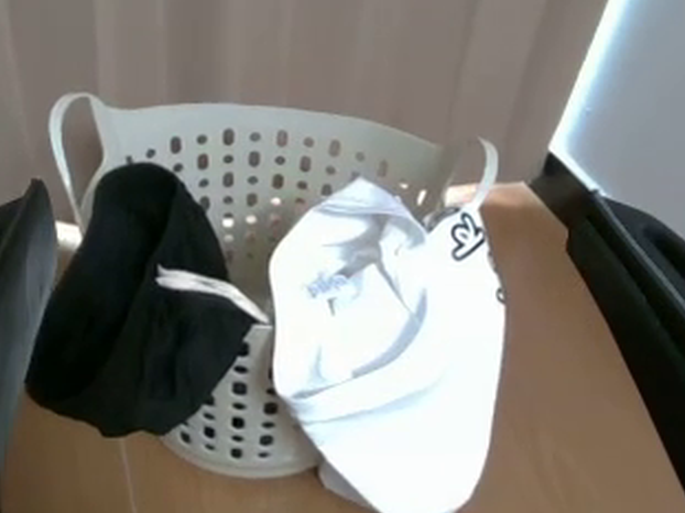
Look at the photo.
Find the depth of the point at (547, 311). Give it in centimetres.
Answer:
118.0
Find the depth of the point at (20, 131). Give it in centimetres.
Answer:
97.6
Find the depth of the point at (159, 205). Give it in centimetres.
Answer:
66.1
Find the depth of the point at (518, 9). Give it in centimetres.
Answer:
112.6
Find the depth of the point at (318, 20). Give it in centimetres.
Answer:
102.2
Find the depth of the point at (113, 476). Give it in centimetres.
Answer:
85.0
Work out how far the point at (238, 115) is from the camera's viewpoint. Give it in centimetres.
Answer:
90.9
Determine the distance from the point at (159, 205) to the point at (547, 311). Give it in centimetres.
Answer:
72.9
